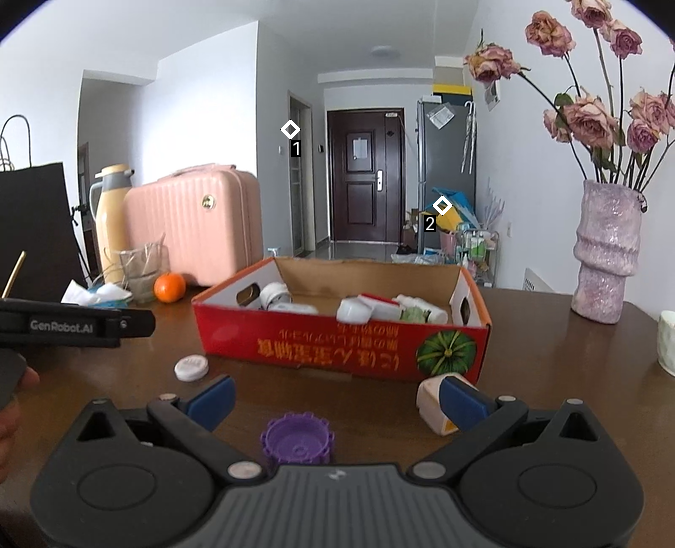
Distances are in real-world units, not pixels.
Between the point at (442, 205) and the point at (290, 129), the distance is 2.1 m.
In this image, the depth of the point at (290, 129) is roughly 3.3 m.
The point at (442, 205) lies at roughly 2.6 m from the camera.
